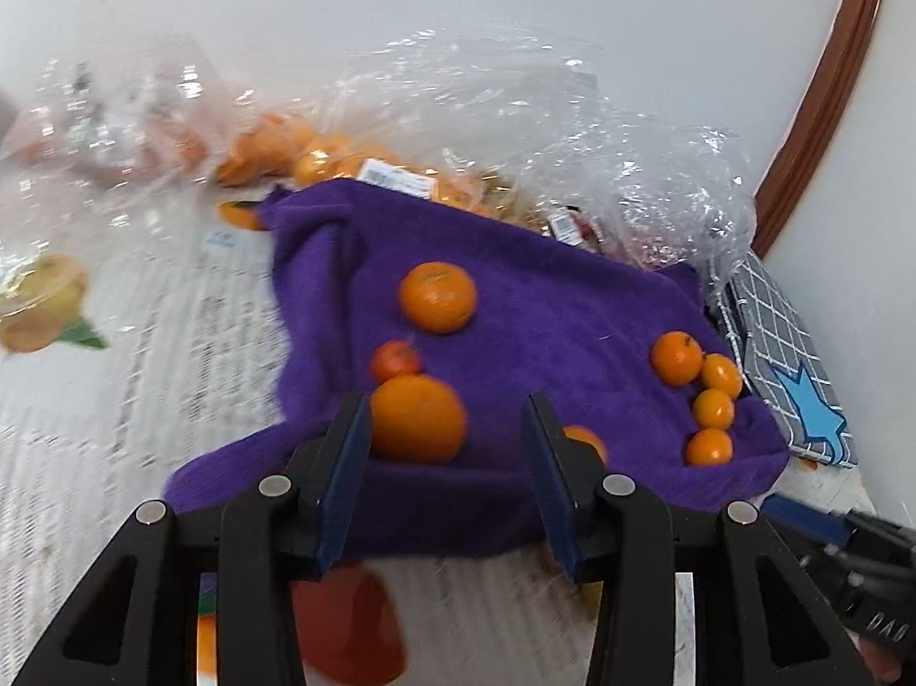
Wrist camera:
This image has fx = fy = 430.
Q: To spot the orange fruit at (675, 353) near the end of an edge-to-edge sweep of the photo, should the sweep begin at the left or right edge?
A: left
Q: Suppose the round orange at (435, 293) is to be moved into the orange fruit at (675, 353)'s column of the photo. Is the needed shift toward the left?
A: no
Q: Does moving the round orange at (435, 293) a short way to the left in the image take it farther from the small brownish-yellow round fruit at (714, 410)?
A: yes
Q: In a left-right mirrored copy of this photo, which side shows the small brownish-yellow round fruit at (714, 410), right or left?
A: left
